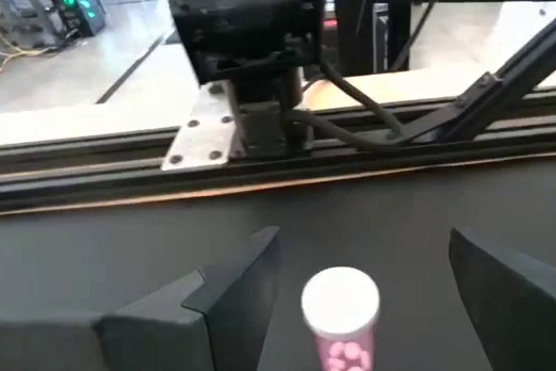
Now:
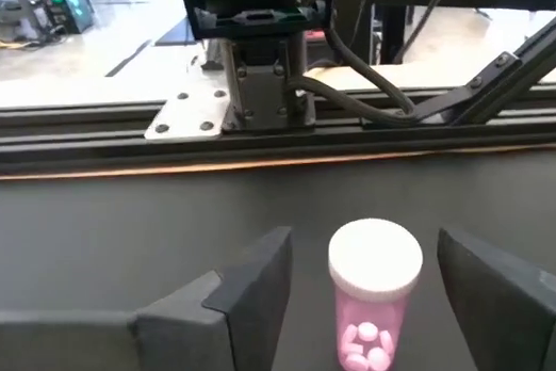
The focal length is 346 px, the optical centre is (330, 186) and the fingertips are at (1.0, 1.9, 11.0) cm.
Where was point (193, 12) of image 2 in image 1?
[193, 56]
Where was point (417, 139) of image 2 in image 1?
[409, 156]
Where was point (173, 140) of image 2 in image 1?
[185, 169]
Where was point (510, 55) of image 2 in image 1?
[491, 77]
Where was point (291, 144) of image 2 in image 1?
[292, 167]
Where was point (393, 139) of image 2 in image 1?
[386, 157]
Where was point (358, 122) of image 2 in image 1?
[353, 143]
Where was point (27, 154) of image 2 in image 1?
[52, 189]
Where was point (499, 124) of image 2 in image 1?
[487, 138]
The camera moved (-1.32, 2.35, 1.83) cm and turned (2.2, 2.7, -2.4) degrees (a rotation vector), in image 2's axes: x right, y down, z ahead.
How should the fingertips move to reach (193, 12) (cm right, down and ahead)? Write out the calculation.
In image 1: (193, 56)
Lens distortion: small
Without the rotation = (193, 56) rotated by (-2.2, -2.7, 2.4) degrees = (181, 63)
Parallax in y = 63 - 12 = 51 px
Pixels from centre = 63 - 186 = -123 px
Depth = (focal length * move down - pixels from centre * move ahead) / parallax = (346 * 2.35 - (-123) * 1.83) / 51 = (813.1 - (-225.09)) / 51 = 1038.19 / 51 = 20.4 cm
Right of the camera ~ -8.2 cm
Down from the camera ~ -10.4 cm
Offset = (right, down, depth) - fingertips = (-8.2, -10.4, 20.4) - (1.0, 1.9, 11.0) = (-9.2, -12.3, 9.4) cm
Would closing now pinch that exact spot? no
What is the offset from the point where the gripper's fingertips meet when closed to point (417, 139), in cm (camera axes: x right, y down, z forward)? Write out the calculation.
In image 1: (409, 156)
Lens distortion: small
Without the rotation = (409, 156) rotated by (-2.2, -2.7, 2.4) degrees = (393, 173)
Parallax in y = 173 - 139 = 34 px
Pixels from centre = 173 - 186 = -13 px
Depth = (focal length * move down - pixels from centre * move ahead) / parallax = (346 * 2.35 - (-13) * 1.83) / 34 = (813.1 - (-23.79)) / 34 = 836.89 / 34 = 24.6 cm
Right of the camera = (x - centre x) * depth / focal length = (417 - 330) * 24.6 / 346 = 6.2 cm
Down from the camera = (y - centre y) * depth / focal length = (139 - 186) * 24.6 / 346 = -3.3 cm
Offset = (right, down, depth) - fingertips = (6.2, -3.3, 24.6) - (1.0, 1.9, 11.0) = (5.2, -5.2, 13.6) cm
Would closing now pinch that exact spot? no
